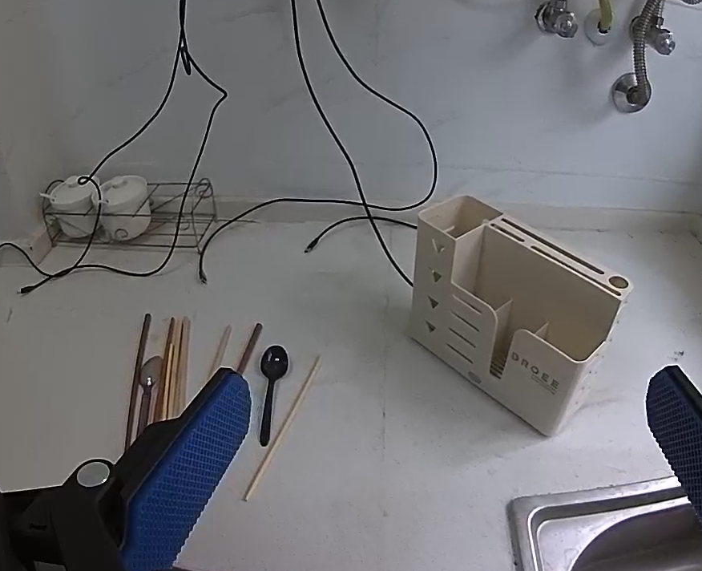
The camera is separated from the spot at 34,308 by 64.4 cm.
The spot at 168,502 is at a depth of 8.1 cm.
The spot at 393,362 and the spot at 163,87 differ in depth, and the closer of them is the spot at 393,362.
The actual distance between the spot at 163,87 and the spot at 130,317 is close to 34.9 cm.
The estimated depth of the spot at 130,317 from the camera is 63.2 cm.
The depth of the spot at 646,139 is 65.2 cm.
